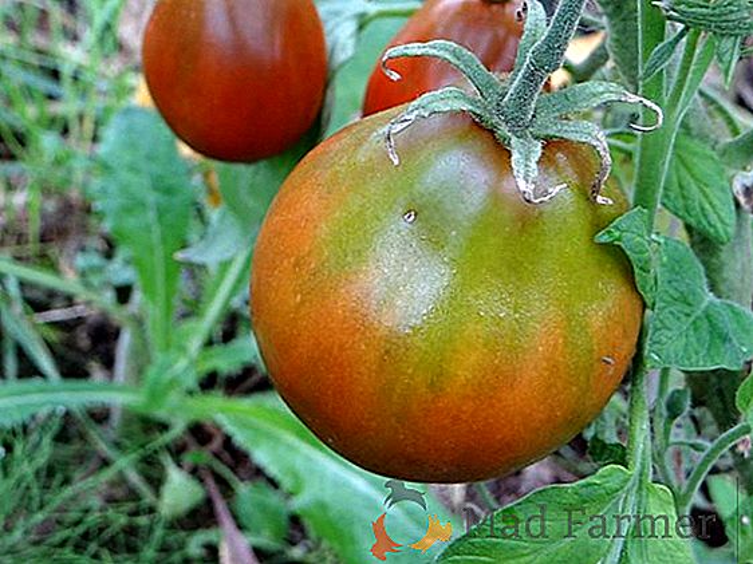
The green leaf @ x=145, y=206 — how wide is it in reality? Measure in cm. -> Looks like 3.1 cm.
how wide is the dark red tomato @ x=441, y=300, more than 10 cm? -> nope
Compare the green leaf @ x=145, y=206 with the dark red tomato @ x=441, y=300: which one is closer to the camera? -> Should be the dark red tomato.
